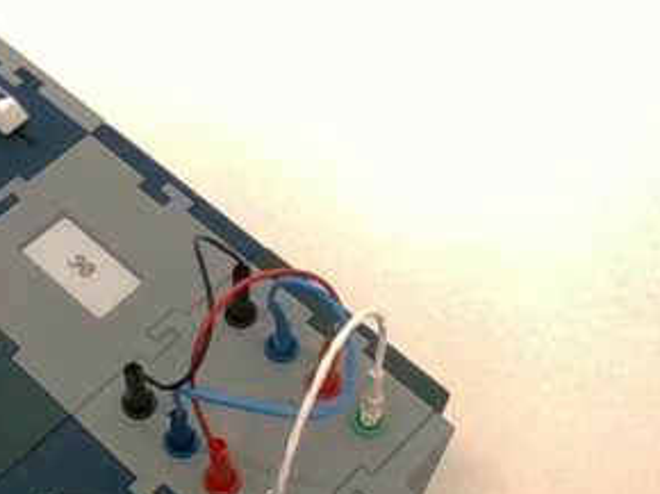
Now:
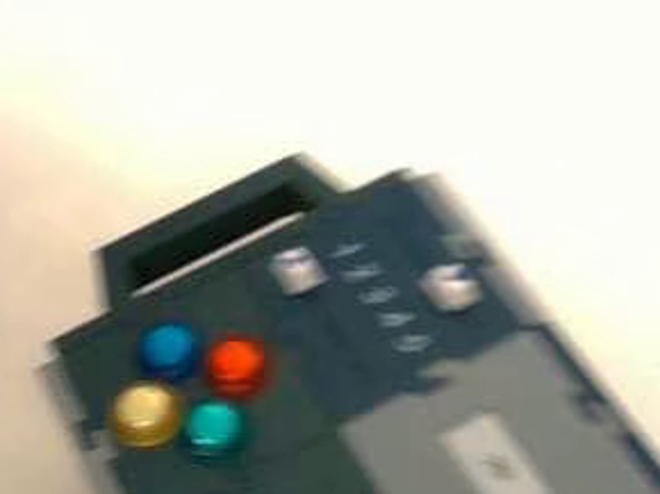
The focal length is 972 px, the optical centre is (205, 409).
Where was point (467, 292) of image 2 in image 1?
[13, 113]
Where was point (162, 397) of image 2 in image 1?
out of view
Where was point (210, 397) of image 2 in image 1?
out of view
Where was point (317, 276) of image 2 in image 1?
out of view
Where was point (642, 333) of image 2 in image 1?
[226, 147]
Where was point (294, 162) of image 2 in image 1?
out of view
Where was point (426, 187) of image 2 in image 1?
out of view
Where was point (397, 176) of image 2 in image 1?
out of view
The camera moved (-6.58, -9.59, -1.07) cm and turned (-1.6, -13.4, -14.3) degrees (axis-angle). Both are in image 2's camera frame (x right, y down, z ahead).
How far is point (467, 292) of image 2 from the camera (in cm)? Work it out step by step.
Match in image 1: (13, 113)
Lens distortion: small
Corrected for the turn = (13, 113) rotated by (1.6, 13.4, 14.3) degrees = (322, 76)
Shift in y = 76 − 292 = -216 px
Pixels from centre = 76 − 409 = -333 px
Depth = (focal length × move down − pixels from centre × move ahead) ÷ shift = (972 × (-9.59) − (-333) × (-1.07)) ÷ (-216) = (-9321.48 − 356.31) ÷ (-216) = -9677.79 ÷ (-216) = 44.8 cm
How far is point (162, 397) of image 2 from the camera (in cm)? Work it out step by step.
Match in image 1: out of view, so can't triangulate
Estimated depth ≈ 44.2 cm
